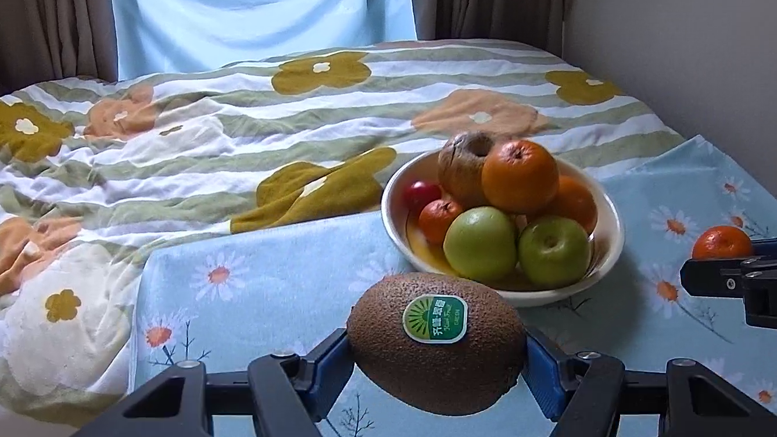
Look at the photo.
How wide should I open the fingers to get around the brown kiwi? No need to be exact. 0.06 m
